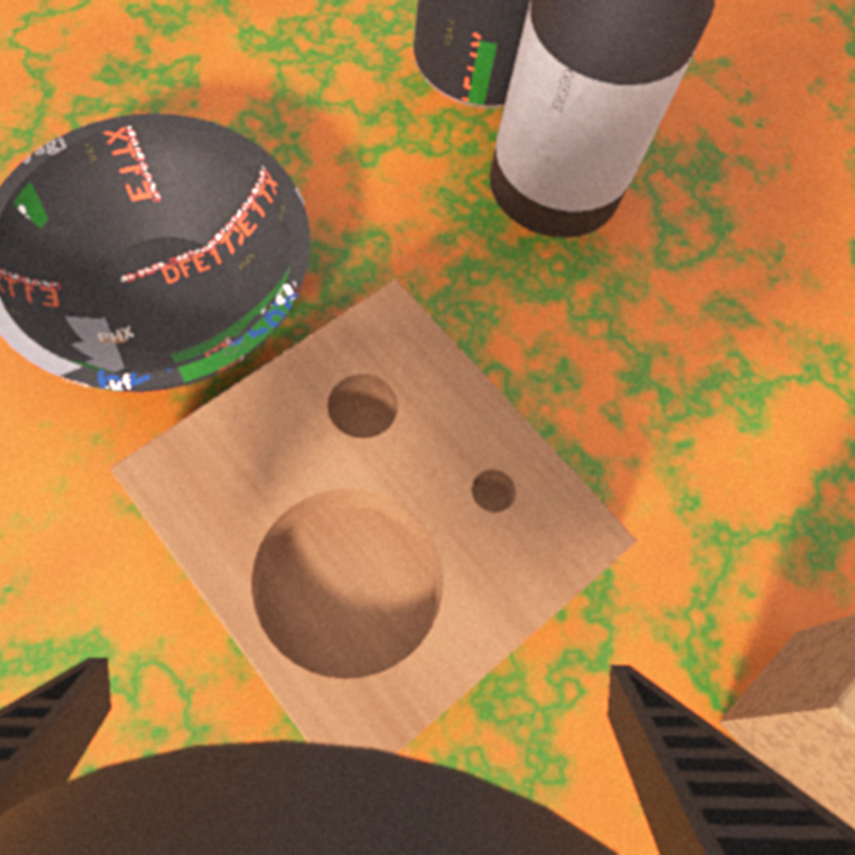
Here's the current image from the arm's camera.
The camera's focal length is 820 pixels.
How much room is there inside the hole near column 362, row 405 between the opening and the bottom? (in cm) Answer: ~1.5 centimetres
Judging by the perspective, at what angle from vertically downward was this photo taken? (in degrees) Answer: ~23°
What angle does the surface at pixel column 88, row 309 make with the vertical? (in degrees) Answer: ~50°
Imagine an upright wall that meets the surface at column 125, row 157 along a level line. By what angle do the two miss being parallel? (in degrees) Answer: ~31°
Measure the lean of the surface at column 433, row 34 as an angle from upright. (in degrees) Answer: ~0°
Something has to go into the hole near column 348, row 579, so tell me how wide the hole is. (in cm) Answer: ~4.7 centimetres
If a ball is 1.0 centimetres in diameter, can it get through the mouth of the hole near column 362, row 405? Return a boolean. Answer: True
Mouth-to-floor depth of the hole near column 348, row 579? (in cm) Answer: ~1.7 centimetres
